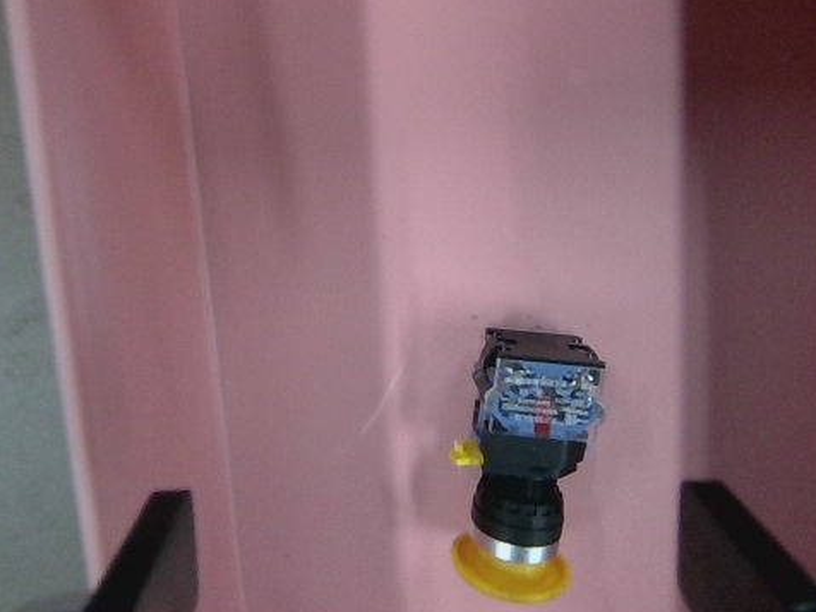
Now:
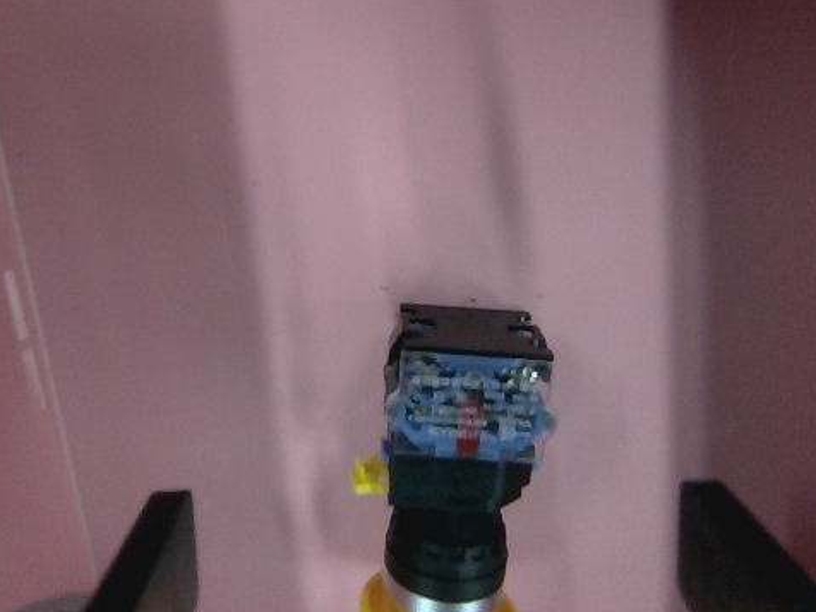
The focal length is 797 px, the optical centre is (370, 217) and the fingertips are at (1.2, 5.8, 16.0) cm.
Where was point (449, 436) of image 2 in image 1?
[529, 421]
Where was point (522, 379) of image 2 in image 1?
[582, 381]
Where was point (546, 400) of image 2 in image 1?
[598, 397]
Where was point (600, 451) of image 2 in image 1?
[630, 443]
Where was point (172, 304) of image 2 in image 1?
[316, 329]
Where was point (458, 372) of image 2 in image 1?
[537, 375]
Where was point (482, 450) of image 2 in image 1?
[552, 431]
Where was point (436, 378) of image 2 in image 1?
[521, 378]
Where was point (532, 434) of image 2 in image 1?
[588, 421]
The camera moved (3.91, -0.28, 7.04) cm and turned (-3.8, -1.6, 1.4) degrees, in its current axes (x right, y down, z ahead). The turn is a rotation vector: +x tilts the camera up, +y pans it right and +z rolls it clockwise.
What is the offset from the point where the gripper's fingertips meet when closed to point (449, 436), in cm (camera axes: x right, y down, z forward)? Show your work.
Match in image 1: (529, 421)
Lens distortion: small
With the camera's turn undone = (529, 421) rotated by (3.8, 1.6, -1.4) degrees = (554, 362)
Disparity in x = 554 - 449 = 105 px
Pixels from centre = 554 - 370 = 184 px
Depth = (focal length * move right - pixels from centre * move ahead) / disparity = (797 * 3.91 - 184 * 7.04) / 105 = (3116.27 - 1295.36) / 105 = 1820.91 / 105 = 17.3 cm
Right of the camera = (x - centre x) * depth / focal length = (449 - 370) * 17.3 / 797 = 1.7 cm
Down from the camera = (y - centre y) * depth / focal length = (436 - 217) * 17.3 / 797 = 4.8 cm
Offset = (right, down, depth) - fingertips = (1.7, 4.8, 17.3) - (1.2, 5.8, 16.0) = (0.5, -1.0, 1.3) cm
Would the fingertips close on that exact spot? maybe
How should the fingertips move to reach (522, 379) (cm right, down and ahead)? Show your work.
Match in image 1: (582, 381)
Lens distortion: small
With the camera's turn undone = (582, 381) rotated by (3.8, 1.6, -1.4) degrees = (607, 322)
Disparity in x = 607 - 522 = 85 px
Pixels from centre = 607 - 370 = 237 px
Depth = (focal length * move right - pixels from centre * move ahead) / disparity = (797 * 3.91 - 237 * 7.04) / 85 = (3116.27 - 1668.48) / 85 = 1447.79 / 85 = 17.0 cm
Right of the camera = (x - centre x) * depth / focal length = (522 - 370) * 17.0 / 797 = 3.2 cm
Down from the camera = (y - centre y) * depth / focal length = (379 - 217) * 17.0 / 797 = 3.5 cm
Offset = (right, down, depth) - fingertips = (3.2, 3.5, 17.0) - (1.2, 5.8, 16.0) = (2.0, -2.3, 1.0) cm
Would the fingertips close on that exact spot? no
